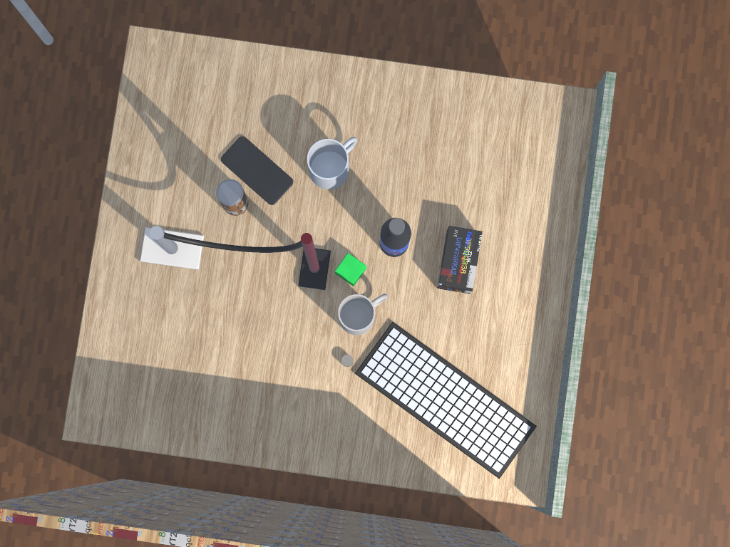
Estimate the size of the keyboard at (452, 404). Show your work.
Actual size ≈ 35.7 cm
Opposite edges: (373, 347), (517, 452)
Size in pixels = sqrt((517 - 373)^2 + (452 - 347)^2) = 178 px
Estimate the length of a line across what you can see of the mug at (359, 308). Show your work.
Actual size ≈ 7.3 cm
Opposite edges: (343, 300), (374, 317)
Size in pixels = sqrt((374 - 343)^2 + (317 - 300)^2) = 35 px
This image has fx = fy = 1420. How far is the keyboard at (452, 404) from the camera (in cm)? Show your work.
Distance = focal length * actual size / size in pixels = 1420 * 35.7 / 178 = 284.8 cm
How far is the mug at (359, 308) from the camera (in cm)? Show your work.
Distance = focal length * actual size / size in pixels = 1420 * 7.3 / 35 = 296.2 cm
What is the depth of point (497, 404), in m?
2.847
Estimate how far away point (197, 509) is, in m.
2.956
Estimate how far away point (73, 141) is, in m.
3.841
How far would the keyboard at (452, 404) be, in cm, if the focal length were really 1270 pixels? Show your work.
Distance = focal length * actual size / size in pixels = 1270 * 35.7 / 178 = 254.7 cm
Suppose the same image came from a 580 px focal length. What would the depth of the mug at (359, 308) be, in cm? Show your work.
Distance = focal length * actual size / size in pixels = 580 * 7.3 / 35 = 121.0 cm
